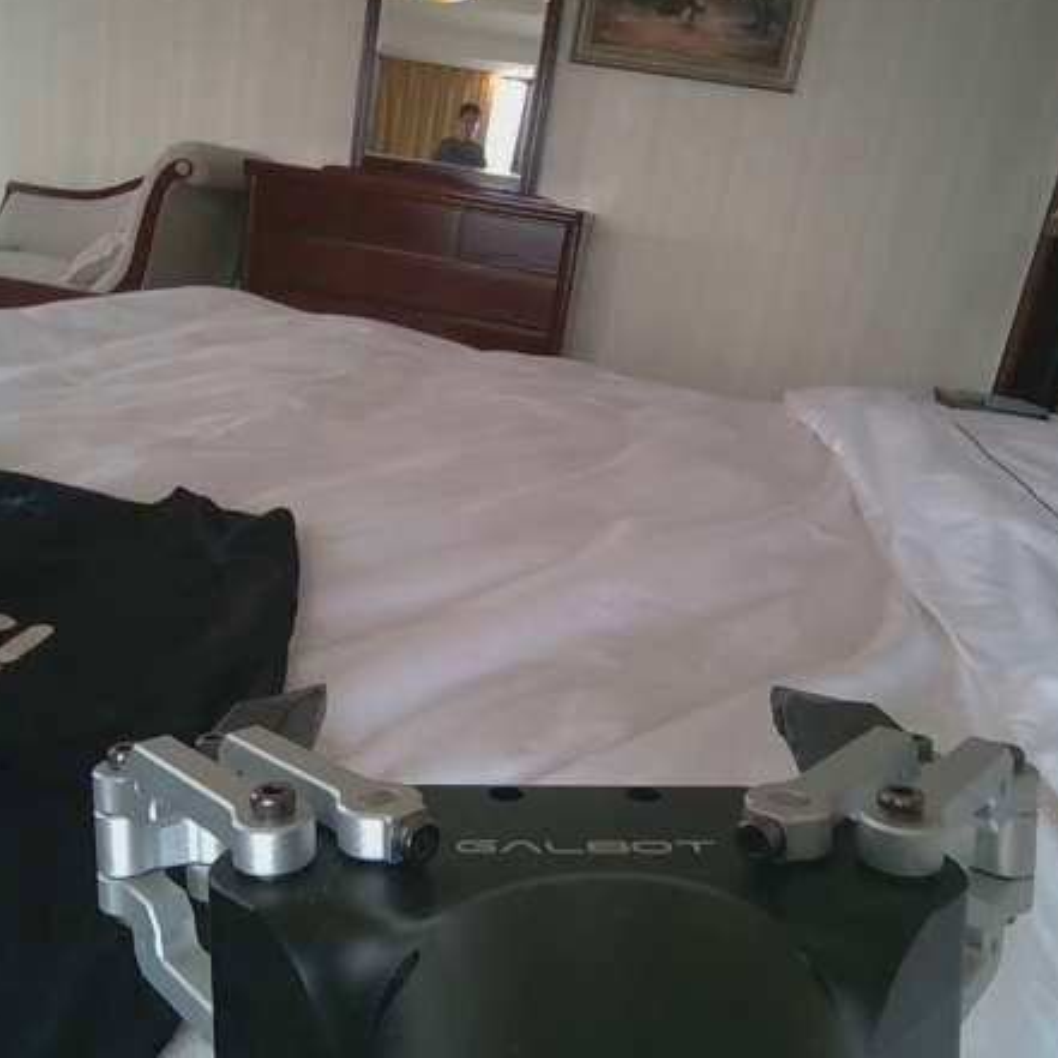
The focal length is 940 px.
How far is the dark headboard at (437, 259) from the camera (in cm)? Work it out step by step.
Physical span: about 112.6 cm
Opposite edges: (249, 224), (572, 285)
Span in pixels = sqrt((572 - 249)^2 + (285 - 224)^2) = 329 px
Depth = focal length * physical span / span in pixels = 940 * 112.6 / 329 = 321.7 cm
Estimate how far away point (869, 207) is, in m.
3.357
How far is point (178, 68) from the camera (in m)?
3.586
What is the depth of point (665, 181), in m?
3.438
